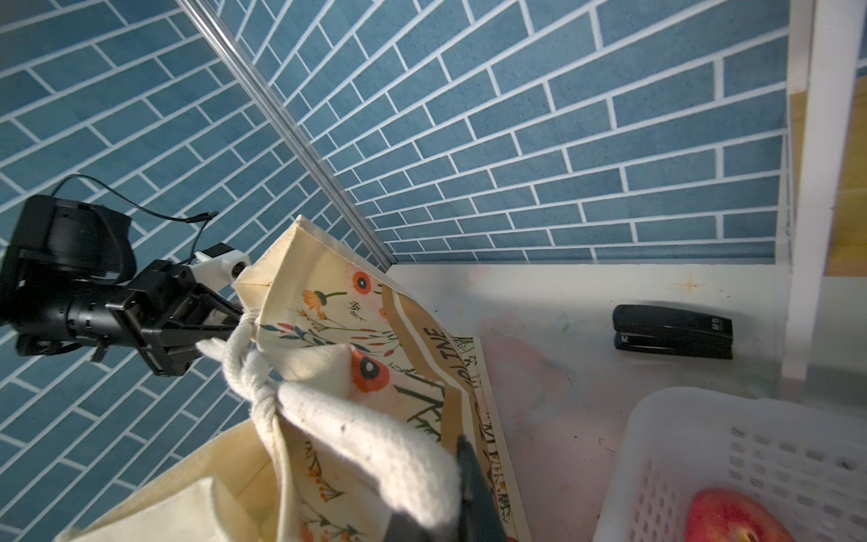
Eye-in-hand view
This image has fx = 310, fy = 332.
> If the gripper fingers can only open to 20mm, is the black stapler too wide to fit between them?
A. Yes B. No
A
> Considering only the image's vertical axis, to reach the white basket @ (751, 469), which way does the black stapler need to move?
A. up B. down
B
> With the camera as the reference point, is the black stapler closer or farther than the white basket @ (751, 469)?
A. farther B. closer
A
